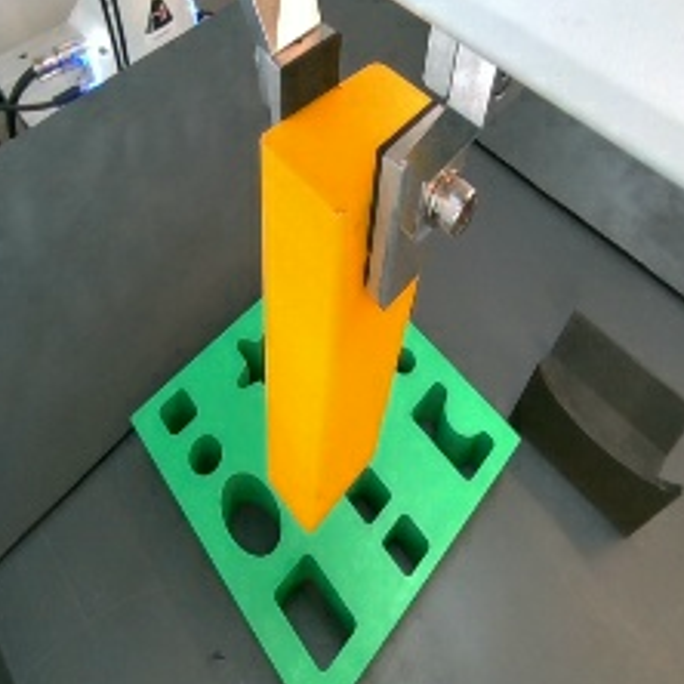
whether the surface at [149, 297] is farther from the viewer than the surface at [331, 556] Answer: yes
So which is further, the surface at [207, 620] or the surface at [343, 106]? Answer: The surface at [207, 620].
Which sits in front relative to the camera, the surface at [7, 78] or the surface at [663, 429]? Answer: That would be the surface at [663, 429].
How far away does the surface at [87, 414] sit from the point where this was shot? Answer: Its depth is about 16.3 inches.
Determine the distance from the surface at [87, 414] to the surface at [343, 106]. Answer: Roughly 14.5 inches in a straight line.
